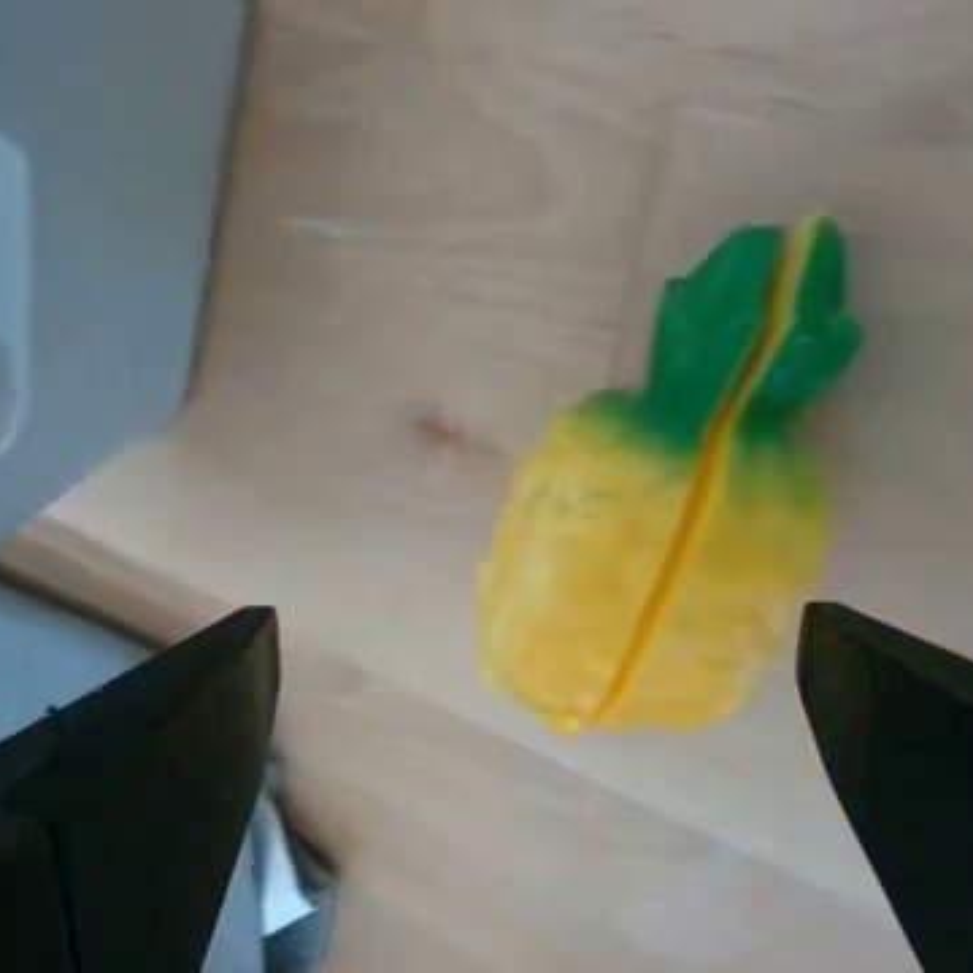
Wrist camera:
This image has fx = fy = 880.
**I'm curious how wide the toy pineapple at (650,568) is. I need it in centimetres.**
Approximately 4.2 centimetres.

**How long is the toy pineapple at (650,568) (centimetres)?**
Best guess, 8.1 centimetres.

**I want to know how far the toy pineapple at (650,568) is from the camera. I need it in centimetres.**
Roughly 12.3 centimetres from the viewpoint.

